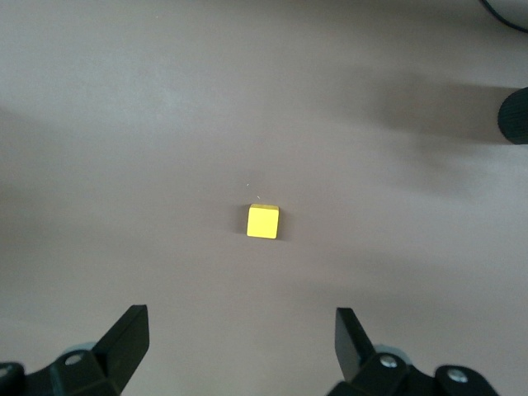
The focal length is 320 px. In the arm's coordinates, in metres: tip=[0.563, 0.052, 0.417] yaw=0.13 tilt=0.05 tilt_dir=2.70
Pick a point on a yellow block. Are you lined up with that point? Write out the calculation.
Yellow block: at (262, 219)
Going straight down, the gripper lands at: (266, 215)
Offset right in the picture: about -0.007 m
Offset up in the picture: about -0.007 m
Picture right, in the arm's axes = (cos(yaw), sin(yaw)) = (cos(0.13), sin(0.13)) = (0.992, 0.130)
Picture up, in the arm's axes = (-sin(yaw), cos(yaw)) = (-0.130, 0.992)
Move = offset right * picture right + offset up * picture up = -0.007 * (0.992, 0.130) + (-0.007) * (-0.130, 0.992) = (-0.006, -0.008) m
Goal = tip + move = (0.563, 0.052) + (-0.006, -0.008) = (0.557, 0.044) m
Length of the move = sqrt((-0.006)^2 + (-0.008)^2) = 0.010 m
Lined up (within 0.02 m)? 0.010 < 0.02, so yes
